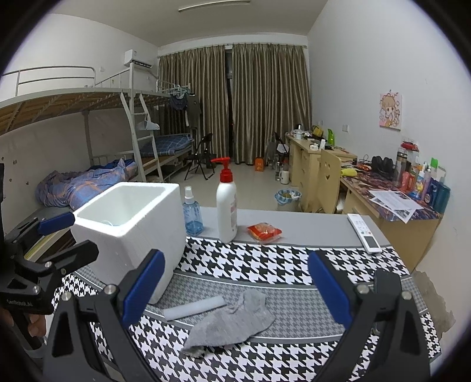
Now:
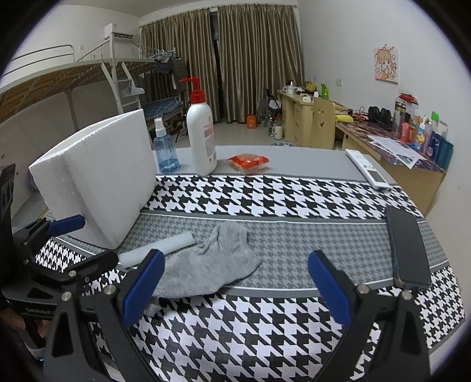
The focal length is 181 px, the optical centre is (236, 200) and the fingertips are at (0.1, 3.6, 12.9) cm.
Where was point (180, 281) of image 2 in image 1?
[220, 335]
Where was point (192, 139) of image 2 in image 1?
[219, 212]
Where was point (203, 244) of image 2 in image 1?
[232, 307]
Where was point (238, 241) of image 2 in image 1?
[259, 305]
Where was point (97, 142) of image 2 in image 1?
[146, 224]
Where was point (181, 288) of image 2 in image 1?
[222, 339]
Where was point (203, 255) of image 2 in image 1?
[232, 314]
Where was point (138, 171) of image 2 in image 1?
[173, 240]
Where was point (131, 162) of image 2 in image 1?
[169, 233]
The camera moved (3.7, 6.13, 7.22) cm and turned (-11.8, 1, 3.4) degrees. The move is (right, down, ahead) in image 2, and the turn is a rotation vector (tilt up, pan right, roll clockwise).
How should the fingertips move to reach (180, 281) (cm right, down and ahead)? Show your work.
In image 1: (220, 335)
Lens distortion: too large to triangulate
Depth by eye ≈ 15.3 cm
Right of the camera ≈ -5.3 cm
Down from the camera ≈ 7.8 cm
From the fingertips = (right, down, depth) − fingertips = (-5.3, 7.8, 15.3) − (0.1, 3.6, 12.9) = (-5.4, 4.2, 2.4) cm
Between the fingers? no
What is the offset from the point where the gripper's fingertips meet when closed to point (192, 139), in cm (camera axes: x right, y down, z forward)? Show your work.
In image 1: (219, 212)
Lens distortion: too large to triangulate
Depth by eye ≈ 30.6 cm
Right of the camera ≈ -7.9 cm
Down from the camera ≈ -11.0 cm
From the fingertips = (right, down, depth) − fingertips = (-7.9, -11.0, 30.6) − (0.1, 3.6, 12.9) = (-8.0, -14.6, 17.7) cm
Between the fingers? no
